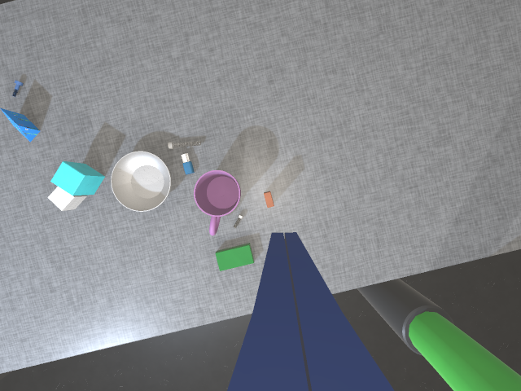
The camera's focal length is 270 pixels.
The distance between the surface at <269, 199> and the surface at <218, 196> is 4.0 inches.
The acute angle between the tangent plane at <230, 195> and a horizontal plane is 0°.
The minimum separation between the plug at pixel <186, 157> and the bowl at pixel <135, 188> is 1.0 inches.
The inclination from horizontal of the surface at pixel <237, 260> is 0°.
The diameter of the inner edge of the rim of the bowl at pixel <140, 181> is 3.9 inches.
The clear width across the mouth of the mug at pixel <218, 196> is 2.7 inches.
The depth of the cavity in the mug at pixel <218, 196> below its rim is 2.2 inches.
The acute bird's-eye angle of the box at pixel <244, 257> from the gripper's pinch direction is 13°.
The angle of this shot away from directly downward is 2°.
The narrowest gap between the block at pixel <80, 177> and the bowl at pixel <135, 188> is 1.1 inches.
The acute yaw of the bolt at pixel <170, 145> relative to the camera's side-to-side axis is 4°.
